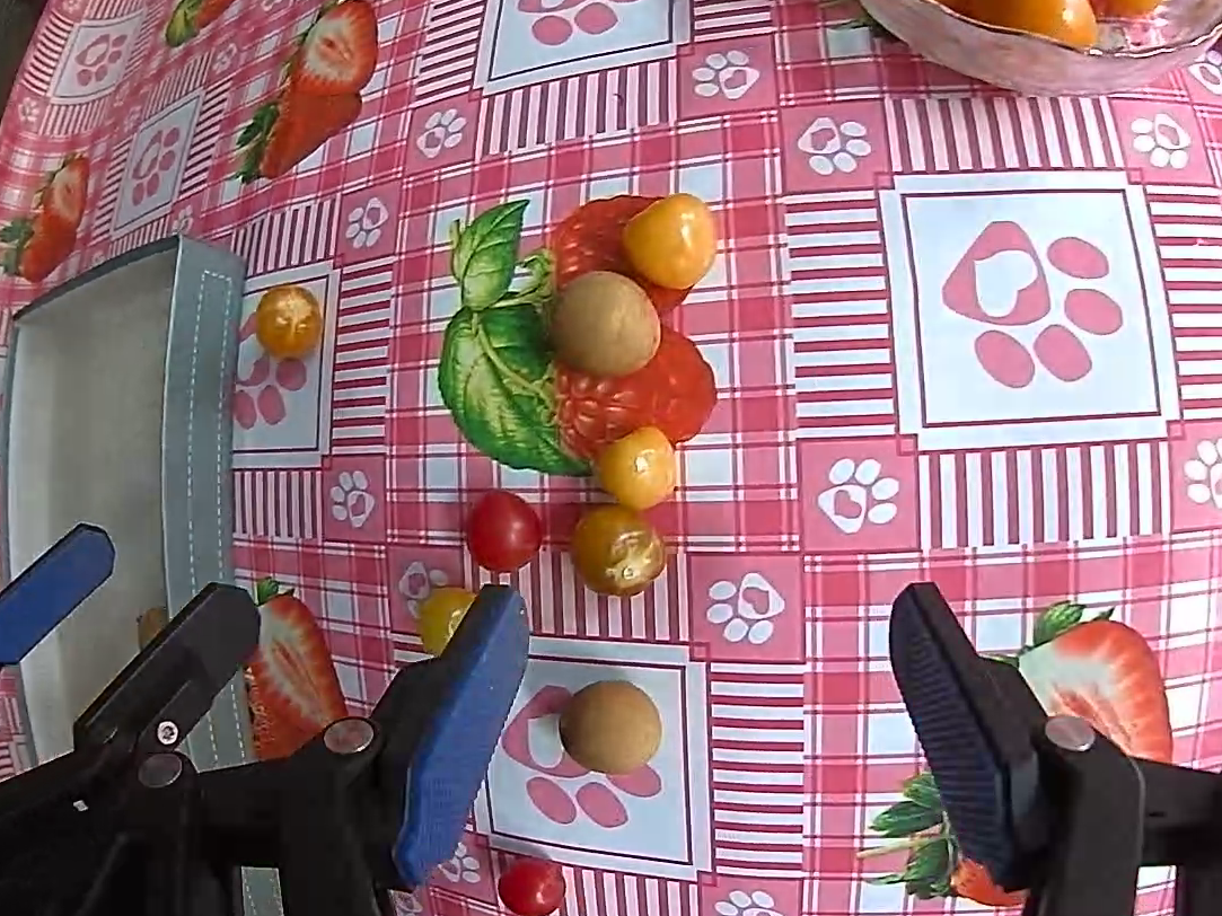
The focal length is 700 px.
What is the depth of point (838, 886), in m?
0.159
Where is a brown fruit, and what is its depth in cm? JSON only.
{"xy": [607, 326], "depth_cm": 16.6}
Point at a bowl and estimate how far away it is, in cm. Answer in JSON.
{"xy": [1014, 61], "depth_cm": 13.2}
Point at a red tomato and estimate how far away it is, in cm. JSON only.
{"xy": [500, 525], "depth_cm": 17.3}
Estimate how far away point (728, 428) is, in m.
0.178
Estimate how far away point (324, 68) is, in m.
0.229
